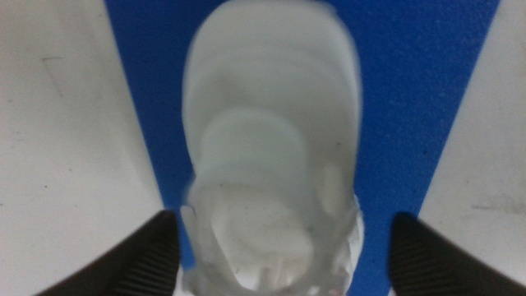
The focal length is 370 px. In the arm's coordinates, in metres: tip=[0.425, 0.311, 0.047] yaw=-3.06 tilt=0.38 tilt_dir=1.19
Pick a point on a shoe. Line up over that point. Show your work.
Shoe: pixel (271, 156)
Going straight down, the gripper lands at: (290, 209)
Gap right in the picture ~ -0.009 m
Gap up in the picture ~ 0.013 m
Picture right, in the arm's axes = (cos(yaw), sin(yaw)) = (cos(-3.06), sin(-3.06)) = (-0.997, -0.082)
Picture up, in the arm's axes = (-sin(yaw), cos(yaw)) = (0.082, -0.997)
Move = gap right * picture right + gap up * picture up = -0.009 * (-0.997, -0.082) + 0.013 * (0.082, -0.997) = (0.010, -0.012) m
Target = tip + move = (0.425, 0.311) + (0.010, -0.012) = (0.435, 0.299) m
Length of the move = sqrt(0.010**2 + (-0.012)**2) = 0.016 m
Lined up already (within 0.02 m)? 0.016 < 0.02, so yes
